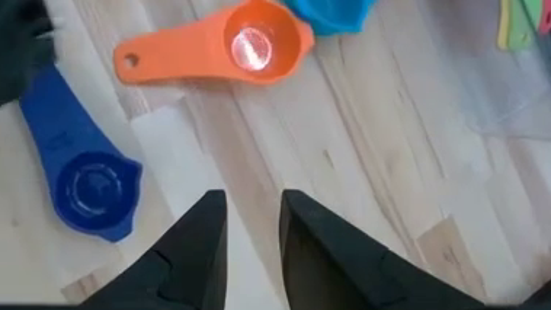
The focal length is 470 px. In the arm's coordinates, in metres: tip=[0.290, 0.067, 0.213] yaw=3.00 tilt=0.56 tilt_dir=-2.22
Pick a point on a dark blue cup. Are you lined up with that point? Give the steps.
Dark blue cup: at (93, 187)
Where the gripper would land: (133, 192)
Gap right in the picture ~ -0.026 m
Gap up in the picture ~ 0.003 m
Picture right, in the arm's axes = (cos(yaw), sin(yaw)) = (cos(3.00), sin(3.00)) = (-0.990, 0.141)
Picture up, in the arm's axes = (-sin(yaw), cos(yaw)) = (-0.141, -0.990)
Move = gap right * picture right + gap up * picture up = -0.026 * (-0.990, 0.141) + 0.003 * (-0.141, -0.990) = (0.025, -0.007) m
Goal = tip + move = (0.290, 0.067) + (0.025, -0.007) = (0.315, 0.060) m
Length of the move = sqrt(0.025**2 + (-0.007)**2) = 0.026 m
Lined up (within 0.02 m)? 0.026 >= 0.02, so no
